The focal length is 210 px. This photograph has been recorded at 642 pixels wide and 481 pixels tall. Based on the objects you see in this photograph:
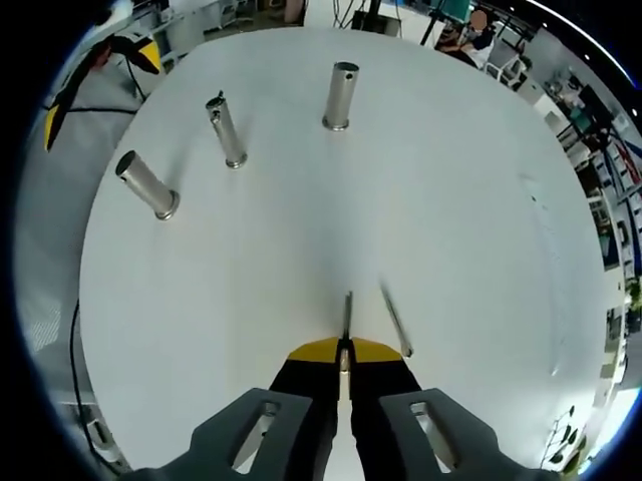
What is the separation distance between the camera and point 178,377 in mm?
101

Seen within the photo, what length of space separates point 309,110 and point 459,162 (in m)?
0.166

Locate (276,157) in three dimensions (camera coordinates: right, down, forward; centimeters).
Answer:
(-4.7, -7.2, 16.0)

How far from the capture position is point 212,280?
126 mm

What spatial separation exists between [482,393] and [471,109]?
38.4 cm

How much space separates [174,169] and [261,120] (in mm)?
95

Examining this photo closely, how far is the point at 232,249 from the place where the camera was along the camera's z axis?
134 millimetres

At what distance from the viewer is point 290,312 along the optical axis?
0.128 meters

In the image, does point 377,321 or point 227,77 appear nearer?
point 377,321

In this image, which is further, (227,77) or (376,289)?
(227,77)

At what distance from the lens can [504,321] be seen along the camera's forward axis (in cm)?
14.3

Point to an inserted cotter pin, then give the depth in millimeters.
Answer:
(216,118), 98 millimeters

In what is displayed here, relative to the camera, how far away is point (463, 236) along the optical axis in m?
0.160

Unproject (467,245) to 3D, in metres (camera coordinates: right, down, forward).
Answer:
(0.116, -0.001, 0.159)

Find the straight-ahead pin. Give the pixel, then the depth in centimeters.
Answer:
[341,95], 13.9 centimeters

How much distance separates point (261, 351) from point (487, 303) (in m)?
0.181

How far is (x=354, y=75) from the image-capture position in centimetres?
12.2

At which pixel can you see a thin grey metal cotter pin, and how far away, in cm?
(347, 313), 13.2 cm

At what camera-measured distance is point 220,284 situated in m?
0.126

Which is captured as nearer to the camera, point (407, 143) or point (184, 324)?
point (184, 324)
